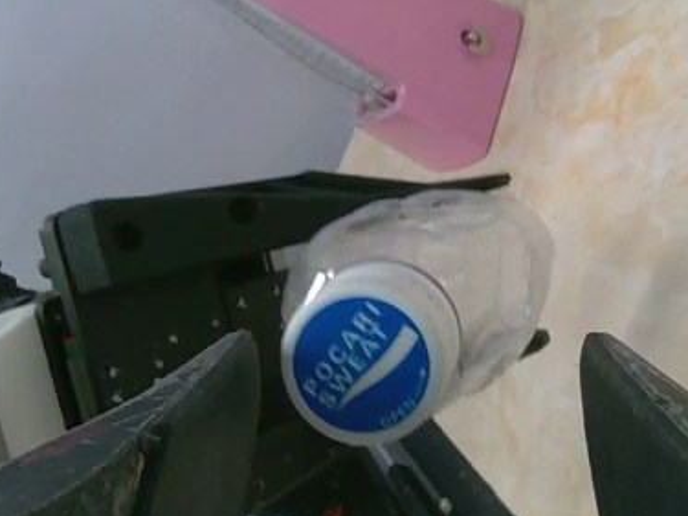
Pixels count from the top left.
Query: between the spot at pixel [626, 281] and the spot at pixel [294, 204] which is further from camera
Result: the spot at pixel [626, 281]
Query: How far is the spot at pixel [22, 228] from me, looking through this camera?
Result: 73.6 cm
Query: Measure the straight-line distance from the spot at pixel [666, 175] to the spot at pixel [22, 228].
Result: 57.6 cm
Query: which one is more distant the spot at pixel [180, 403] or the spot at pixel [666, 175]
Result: the spot at pixel [666, 175]
